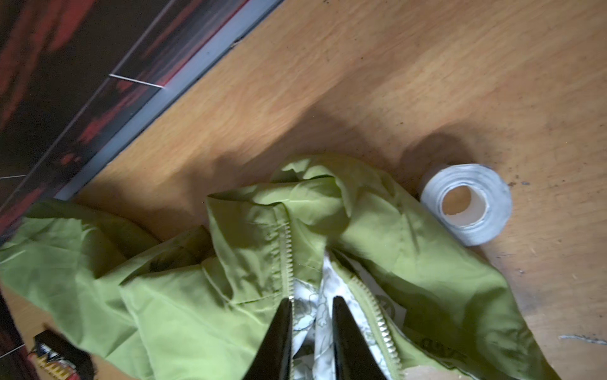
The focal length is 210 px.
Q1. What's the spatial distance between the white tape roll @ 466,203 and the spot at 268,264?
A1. About 16.1 centimetres

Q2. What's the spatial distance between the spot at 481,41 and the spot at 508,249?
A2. About 14.6 centimetres

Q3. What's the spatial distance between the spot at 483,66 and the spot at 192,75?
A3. About 28.3 centimetres

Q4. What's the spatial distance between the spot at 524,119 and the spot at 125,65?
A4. About 35.4 centimetres

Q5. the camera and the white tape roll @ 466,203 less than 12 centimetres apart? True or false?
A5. False

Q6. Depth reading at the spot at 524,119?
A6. About 15.0 centimetres

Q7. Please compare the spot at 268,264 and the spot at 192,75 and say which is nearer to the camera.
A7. The spot at 268,264

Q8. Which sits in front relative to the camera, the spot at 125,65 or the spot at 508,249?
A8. The spot at 508,249

